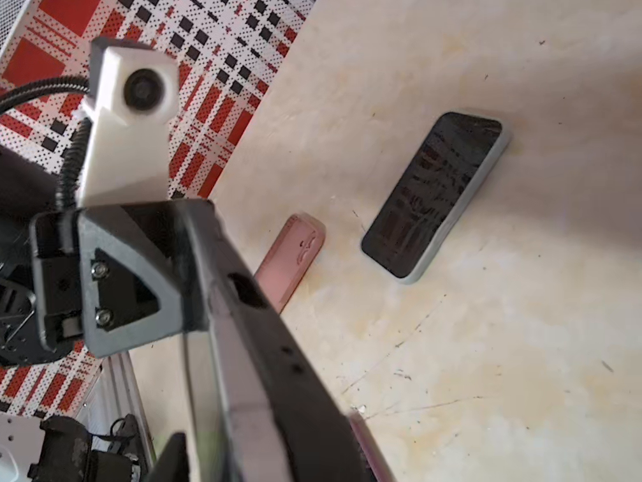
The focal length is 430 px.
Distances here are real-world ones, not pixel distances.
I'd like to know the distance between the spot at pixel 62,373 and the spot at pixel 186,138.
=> approximately 48 cm
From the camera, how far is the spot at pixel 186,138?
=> approximately 77 cm
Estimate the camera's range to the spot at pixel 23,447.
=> approximately 43 cm
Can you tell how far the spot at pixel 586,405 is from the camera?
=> approximately 28 cm
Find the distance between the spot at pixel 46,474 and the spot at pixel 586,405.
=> approximately 50 cm
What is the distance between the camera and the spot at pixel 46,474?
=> approximately 44 cm
